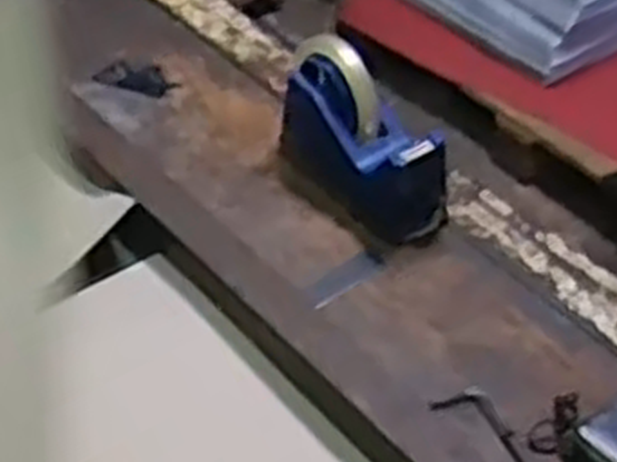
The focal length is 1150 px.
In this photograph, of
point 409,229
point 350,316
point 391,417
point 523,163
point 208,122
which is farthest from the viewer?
point 523,163

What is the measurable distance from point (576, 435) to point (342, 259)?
0.236 meters

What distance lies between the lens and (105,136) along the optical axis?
0.940 m

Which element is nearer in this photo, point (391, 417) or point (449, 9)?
point (391, 417)

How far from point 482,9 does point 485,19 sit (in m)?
0.022

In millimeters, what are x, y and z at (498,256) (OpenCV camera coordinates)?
(152, 20, 922)

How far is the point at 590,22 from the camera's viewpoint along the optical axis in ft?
7.370

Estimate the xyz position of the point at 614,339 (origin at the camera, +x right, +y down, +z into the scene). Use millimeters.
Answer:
(227, 81, 854)

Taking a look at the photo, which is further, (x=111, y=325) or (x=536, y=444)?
(x=111, y=325)

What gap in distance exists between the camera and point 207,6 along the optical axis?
3.918 ft

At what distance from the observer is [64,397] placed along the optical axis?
0.850 m

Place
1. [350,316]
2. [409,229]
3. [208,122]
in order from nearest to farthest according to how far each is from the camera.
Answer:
[350,316]
[409,229]
[208,122]

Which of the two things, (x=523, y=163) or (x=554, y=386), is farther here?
(x=523, y=163)

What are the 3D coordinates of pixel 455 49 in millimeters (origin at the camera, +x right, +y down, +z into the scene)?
(308, -380, 2434)

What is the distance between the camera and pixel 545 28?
7.309 feet

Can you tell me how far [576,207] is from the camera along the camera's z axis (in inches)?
87.16

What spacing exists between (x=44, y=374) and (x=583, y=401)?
1.293ft

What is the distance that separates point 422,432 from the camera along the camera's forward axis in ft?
2.416

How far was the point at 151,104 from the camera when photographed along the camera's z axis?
3.468 ft

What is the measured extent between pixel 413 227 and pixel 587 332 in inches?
6.21

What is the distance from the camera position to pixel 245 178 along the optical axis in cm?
103.2

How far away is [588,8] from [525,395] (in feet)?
5.146

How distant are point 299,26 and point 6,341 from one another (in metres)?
1.815
